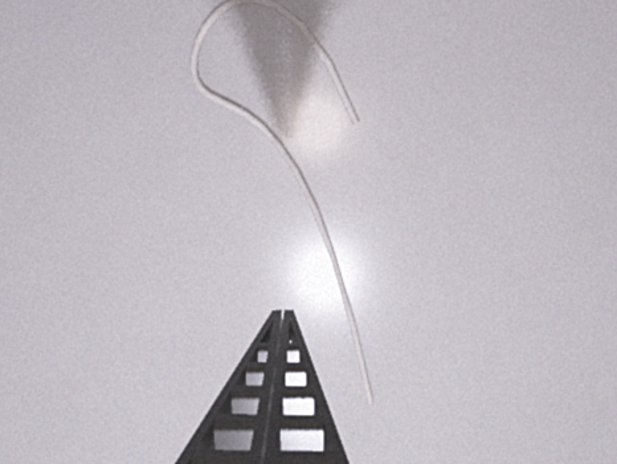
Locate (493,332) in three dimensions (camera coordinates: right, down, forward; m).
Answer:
(0.119, 0.064, 0.290)

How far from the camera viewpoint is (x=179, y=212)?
271mm

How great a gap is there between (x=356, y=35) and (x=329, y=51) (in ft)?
0.055

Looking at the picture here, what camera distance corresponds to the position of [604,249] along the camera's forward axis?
272 mm

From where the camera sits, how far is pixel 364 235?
0.272 metres

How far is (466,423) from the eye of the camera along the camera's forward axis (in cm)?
31.1

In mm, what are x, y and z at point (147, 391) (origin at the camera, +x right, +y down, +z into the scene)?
(-115, 113, 310)

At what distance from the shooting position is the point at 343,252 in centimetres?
27.6

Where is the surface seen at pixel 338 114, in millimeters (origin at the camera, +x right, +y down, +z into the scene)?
(17, -67, 252)

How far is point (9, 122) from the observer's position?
256 millimetres

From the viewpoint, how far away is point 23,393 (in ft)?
1.025

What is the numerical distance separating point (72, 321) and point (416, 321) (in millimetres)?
231

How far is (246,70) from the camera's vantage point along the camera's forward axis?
246 millimetres

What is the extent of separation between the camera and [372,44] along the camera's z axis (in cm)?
24.1
